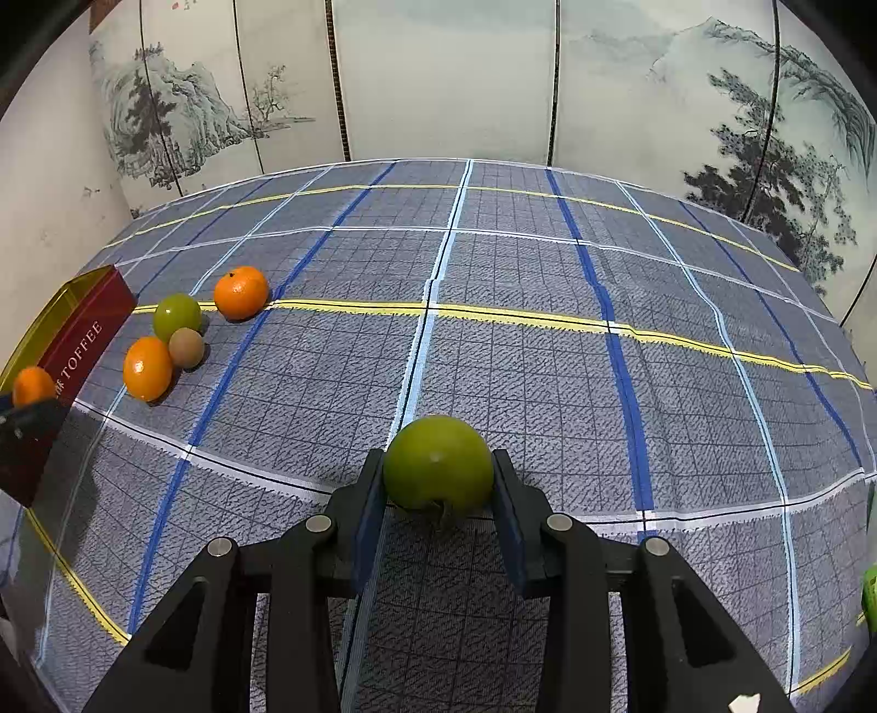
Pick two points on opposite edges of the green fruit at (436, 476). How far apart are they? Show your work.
Actual span ≈ 3.1 cm
Edge pixels: (422, 509), (463, 421)
Apparent span = √((463 - 422)² + (509 - 421)²) = 97 px
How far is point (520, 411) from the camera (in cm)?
14.3
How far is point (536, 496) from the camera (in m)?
0.091
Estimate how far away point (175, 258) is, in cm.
28.0
